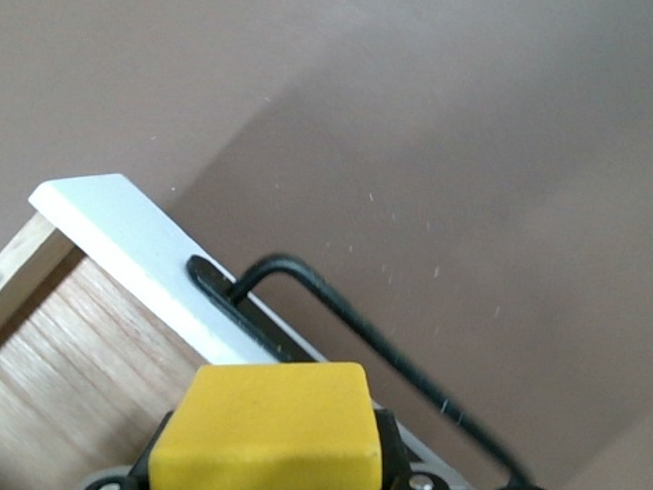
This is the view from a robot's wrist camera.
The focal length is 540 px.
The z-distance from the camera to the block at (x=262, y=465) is 116mm.
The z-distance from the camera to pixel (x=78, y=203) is 175mm.
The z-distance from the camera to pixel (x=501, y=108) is 355mm.
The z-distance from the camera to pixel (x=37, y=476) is 263mm.
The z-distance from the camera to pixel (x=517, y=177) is 364mm.
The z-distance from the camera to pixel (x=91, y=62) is 346mm.
